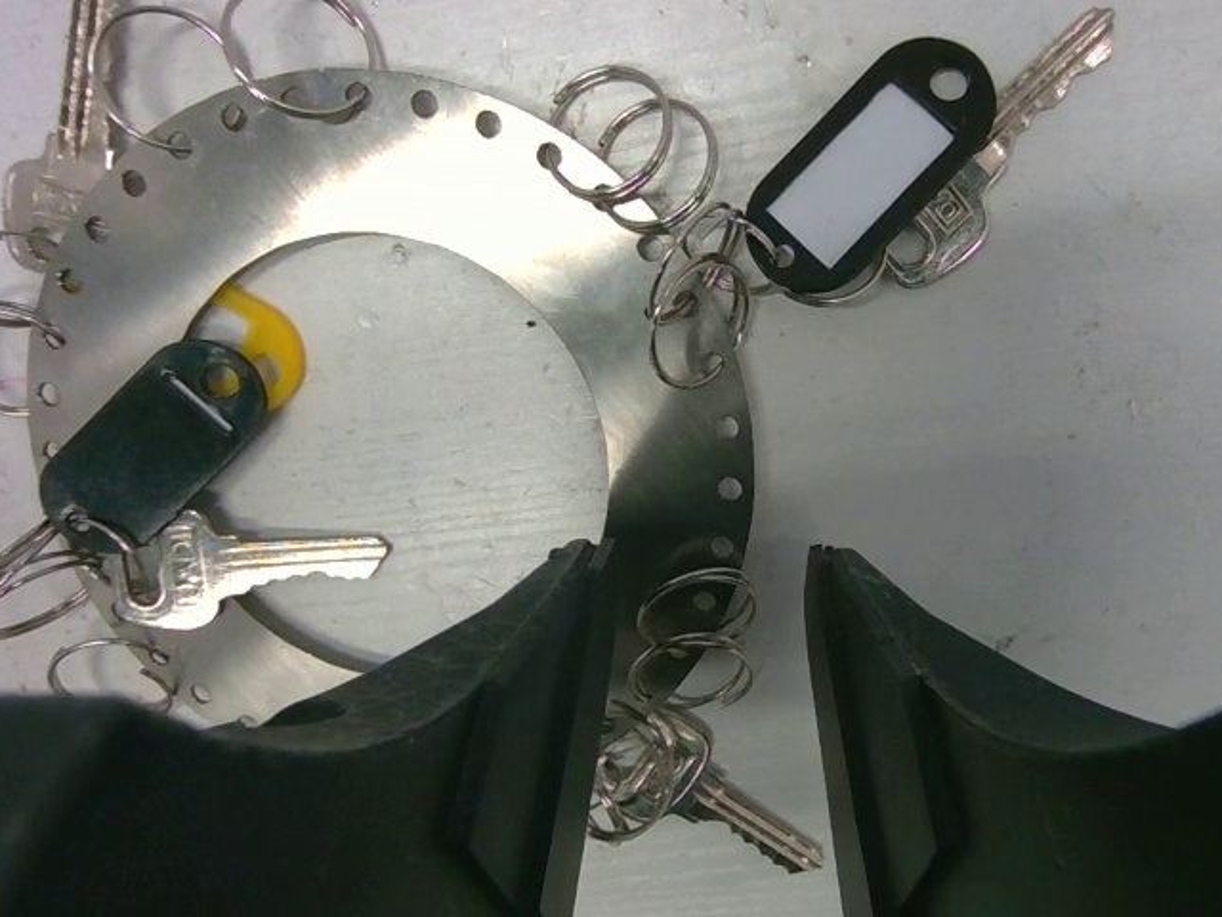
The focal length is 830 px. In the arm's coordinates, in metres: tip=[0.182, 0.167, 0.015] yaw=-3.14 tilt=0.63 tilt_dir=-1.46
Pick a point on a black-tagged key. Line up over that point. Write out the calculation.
Black-tagged key: at (902, 132)
Where the gripper would land: (711, 545)
Gap right in the image ≈ 0.031 m
Gap up in the image ≈ 0.072 m
Image right, in the arm's axes = (cos(yaw), sin(yaw)) = (cos(-3.14), sin(-3.14)) = (-1.000, -0.002)
Image up, in the arm's axes = (-sin(yaw), cos(yaw)) = (0.002, -1.000)
Move = gap right × image right + gap up × image up = 0.031 × (-1.000, -0.002) + 0.072 × (0.002, -1.000) = (-0.031, -0.072) m
Goal = tip + move = (0.182, 0.167) + (-0.031, -0.072) = (0.151, 0.095) m
Length of the move = √((-0.031)² + (-0.072)²) = 0.078 m
Lined up already (within 0.02 m)? 0.078 ≥ 0.02, so no
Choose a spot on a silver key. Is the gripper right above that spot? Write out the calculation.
Silver key: at (953, 220)
Where the gripper would land: (711, 545)
Gap right in the image ≈ 0.041 m
Gap up in the image ≈ 0.059 m
Image right, in the arm's axes = (cos(yaw), sin(yaw)) = (cos(-3.14), sin(-3.14)) = (-1.000, -0.002)
Image up, in the arm's axes = (-sin(yaw), cos(yaw)) = (0.002, -1.000)
Move = gap right × image right + gap up × image up = 0.041 × (-1.000, -0.002) + 0.059 × (0.002, -1.000) = (-0.041, -0.059) m
Goal = tip + move = (0.182, 0.167) + (-0.041, -0.059) = (0.141, 0.108) m
Length of the move = √((-0.041)² + (-0.059)²) = 0.072 m
Lined up (within 0.02 m)? 0.072 ≥ 0.02, so no
